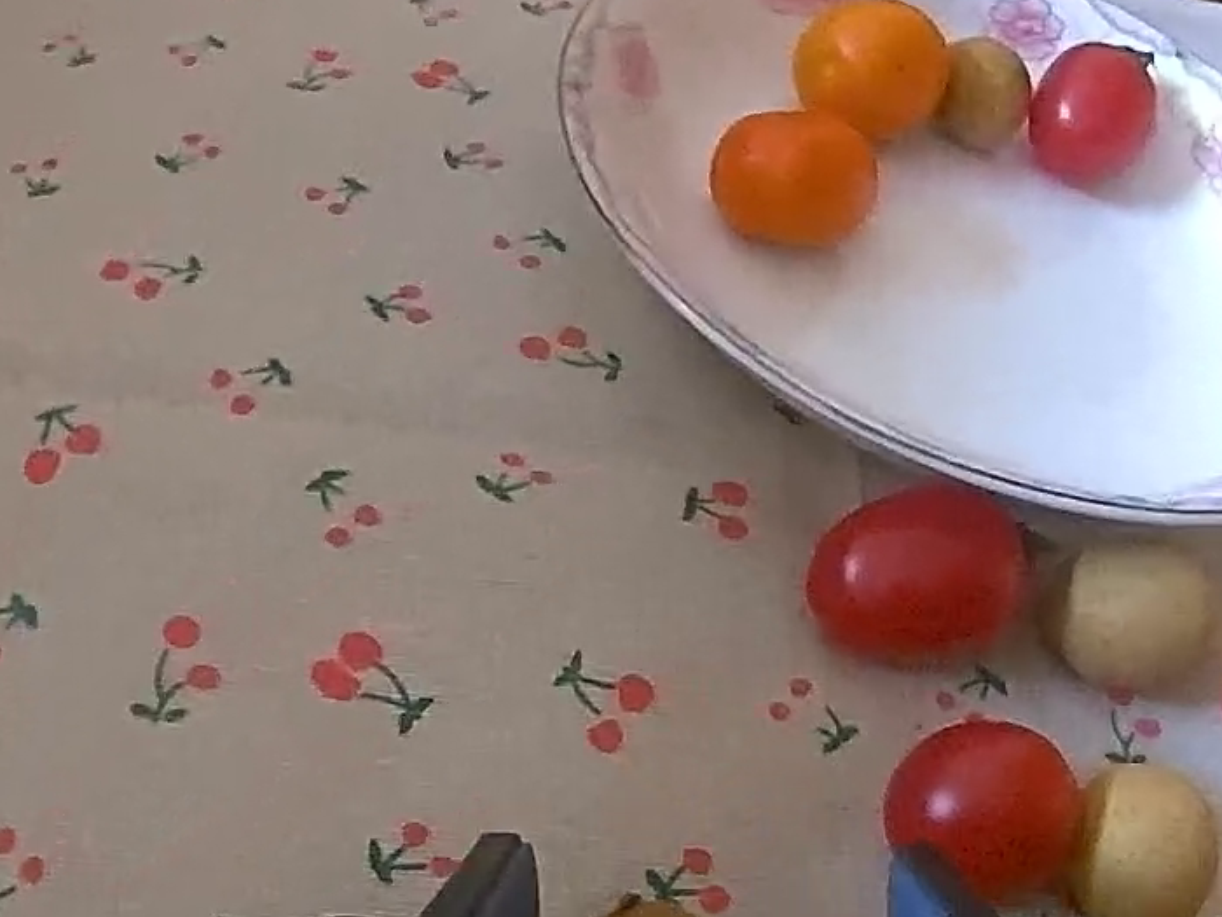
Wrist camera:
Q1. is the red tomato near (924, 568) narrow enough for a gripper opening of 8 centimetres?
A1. yes

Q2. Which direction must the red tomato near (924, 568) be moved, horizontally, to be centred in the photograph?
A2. left

